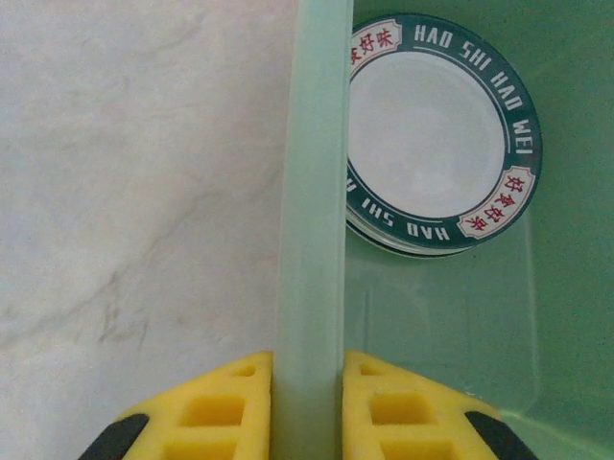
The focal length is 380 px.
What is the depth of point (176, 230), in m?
0.26
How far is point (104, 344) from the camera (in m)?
0.24
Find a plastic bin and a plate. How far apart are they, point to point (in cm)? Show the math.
Plastic bin: pixel (506, 321), depth ≈ 29.4 cm
Plate: pixel (444, 146), depth ≈ 27.9 cm
Gap across the image ≈ 14.5 cm
Depth gap = 29.4 - 27.9 = 1.5 cm
Straight-line distance = √(gap across the image² + depth gap²) = √(14.5² + 1.5²) = 14.6 cm
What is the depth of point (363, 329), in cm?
27.3
